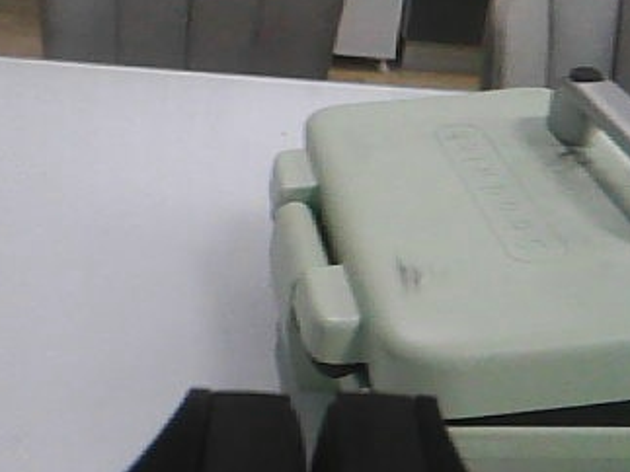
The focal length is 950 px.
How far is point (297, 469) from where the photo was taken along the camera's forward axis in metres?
0.10

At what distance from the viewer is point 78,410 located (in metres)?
0.46

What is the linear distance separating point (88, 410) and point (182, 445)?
0.38 metres

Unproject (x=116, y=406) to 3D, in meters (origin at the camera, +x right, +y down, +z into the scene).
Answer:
(-0.097, 0.083, 0.467)

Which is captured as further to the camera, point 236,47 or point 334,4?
point 236,47

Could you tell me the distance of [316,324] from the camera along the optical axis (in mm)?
401

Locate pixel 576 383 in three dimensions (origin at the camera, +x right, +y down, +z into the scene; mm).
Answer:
(103, 58, 379)

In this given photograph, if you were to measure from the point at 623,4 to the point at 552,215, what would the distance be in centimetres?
109.8

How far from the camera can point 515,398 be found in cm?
37.8

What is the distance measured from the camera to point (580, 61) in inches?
55.89

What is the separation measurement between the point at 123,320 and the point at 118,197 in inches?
6.07

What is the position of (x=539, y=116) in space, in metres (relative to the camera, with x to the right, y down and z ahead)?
(0.125, -0.067, 0.533)

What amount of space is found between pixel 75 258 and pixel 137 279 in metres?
0.04

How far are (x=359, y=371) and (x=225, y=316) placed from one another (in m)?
0.15

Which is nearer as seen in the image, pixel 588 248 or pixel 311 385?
pixel 588 248

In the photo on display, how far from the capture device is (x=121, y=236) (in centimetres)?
61.8

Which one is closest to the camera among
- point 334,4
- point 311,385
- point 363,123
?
point 311,385

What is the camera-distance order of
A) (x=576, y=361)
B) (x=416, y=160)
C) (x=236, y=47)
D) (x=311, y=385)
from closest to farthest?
(x=576, y=361) → (x=311, y=385) → (x=416, y=160) → (x=236, y=47)

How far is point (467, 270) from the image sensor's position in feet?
1.34

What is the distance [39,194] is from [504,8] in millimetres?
832

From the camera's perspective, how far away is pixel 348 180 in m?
0.48

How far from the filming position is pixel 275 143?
78.7 cm

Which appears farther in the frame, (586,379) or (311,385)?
(311,385)
